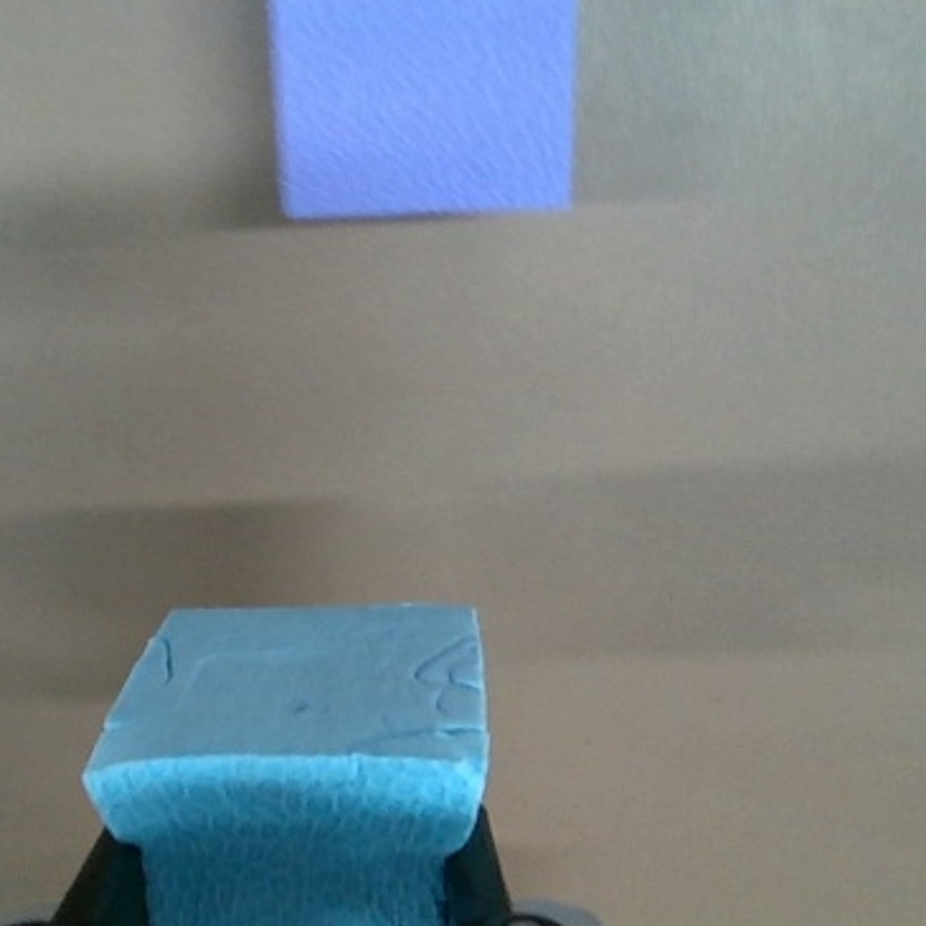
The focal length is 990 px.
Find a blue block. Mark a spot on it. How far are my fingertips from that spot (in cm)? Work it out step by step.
Where the fingertips would meet: pixel (299, 856), depth ~ 16.4 cm
Blue block: pixel (422, 6), depth ~ 18.4 cm
Ahead = object depth - fingertip depth = 18.4 - 16.4 = 2.0 cm
Right of the fingertips ~ 2.2 cm
Down from the fingertips ~ -15.3 cm
Straight-line distance = sqrt(ahead**2 + right**2 + down**2) = sqrt(2.0**2 + 2.2**2 + (-15.3)**2) = 15.6 cm
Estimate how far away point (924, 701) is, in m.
0.304
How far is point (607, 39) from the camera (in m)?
0.240
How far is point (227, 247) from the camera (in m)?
0.262
